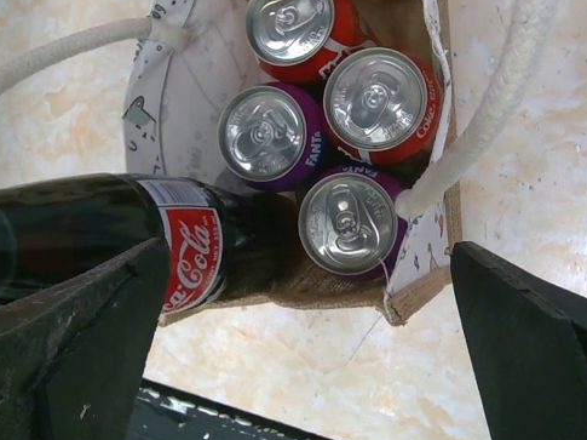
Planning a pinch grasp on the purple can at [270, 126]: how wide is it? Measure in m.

The purple can at [270, 126]: about 0.062 m.

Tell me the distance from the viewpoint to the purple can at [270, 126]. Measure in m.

Close to 0.266 m.

